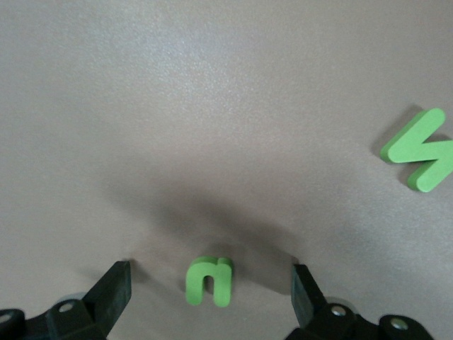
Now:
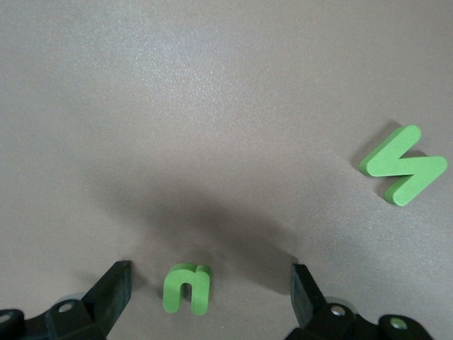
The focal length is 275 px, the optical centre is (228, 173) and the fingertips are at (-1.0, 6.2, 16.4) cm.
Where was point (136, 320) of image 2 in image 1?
[159, 314]
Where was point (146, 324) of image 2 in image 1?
[169, 317]
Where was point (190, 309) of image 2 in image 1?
[212, 302]
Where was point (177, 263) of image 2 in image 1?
[198, 257]
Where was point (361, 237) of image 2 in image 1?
[383, 225]
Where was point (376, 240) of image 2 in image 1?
[399, 228]
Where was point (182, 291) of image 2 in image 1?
[205, 284]
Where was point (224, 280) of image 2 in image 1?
[245, 273]
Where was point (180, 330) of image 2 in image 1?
[203, 322]
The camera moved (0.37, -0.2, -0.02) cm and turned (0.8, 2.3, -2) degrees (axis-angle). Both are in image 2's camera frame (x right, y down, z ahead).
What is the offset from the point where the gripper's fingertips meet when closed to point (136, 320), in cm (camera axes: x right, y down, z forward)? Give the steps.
In image 1: (159, 314)
Lens distortion: small
Corrected for the turn = (159, 314) rotated by (-0.8, -2.3, 2) degrees = (142, 318)
Parallax in x = 142 - 136 = 6 px, too small to triangulate
Estimated depth ≈ 14.9 cm
Right of the camera = (x - centre x) * depth / focal length = (136 - 228) * 14.9 / 275 = -5.0 cm
Down from the camera = (y - centre y) * depth / focal length = (320 - 173) * 14.9 / 275 = 8.0 cm
From the fingertips = (right, down, depth) - fingertips = (-5.0, 8.0, 14.9) - (-1.0, 6.2, 16.4) = (-4.0, 1.8, -1.5) cm
Between the fingers? maybe
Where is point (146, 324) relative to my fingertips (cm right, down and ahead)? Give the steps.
In image 1: (169, 317)
Lens distortion: small
Corrected for the turn = (169, 317) rotated by (-0.8, -2.3, 2) degrees = (152, 321)
Parallax in x = 152 - 146 = 6 px, too small to triangulate
Estimated depth ≈ 14.9 cm
Right of the camera = (x - centre x) * depth / focal length = (146 - 228) * 14.9 / 275 = -4.4 cm
Down from the camera = (y - centre y) * depth / focal length = (324 - 173) * 14.9 / 275 = 8.2 cm
From the fingertips = (right, down, depth) - fingertips = (-4.4, 8.2, 14.9) - (-1.0, 6.2, 16.4) = (-3.4, 2.0, -1.5) cm
Between the fingers? no
